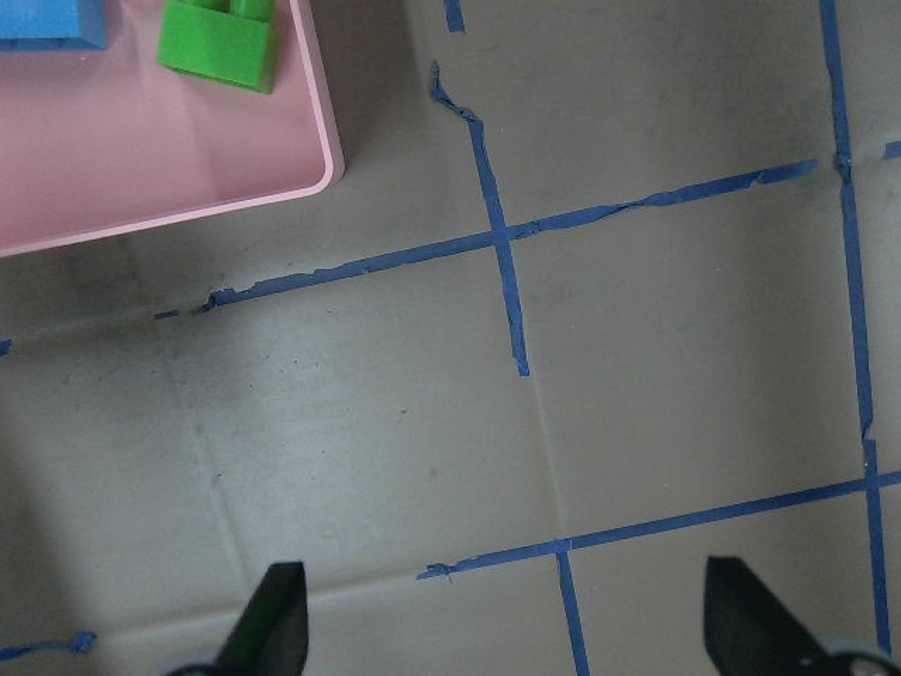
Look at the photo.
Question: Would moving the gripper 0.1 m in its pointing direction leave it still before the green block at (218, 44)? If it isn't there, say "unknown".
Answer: yes

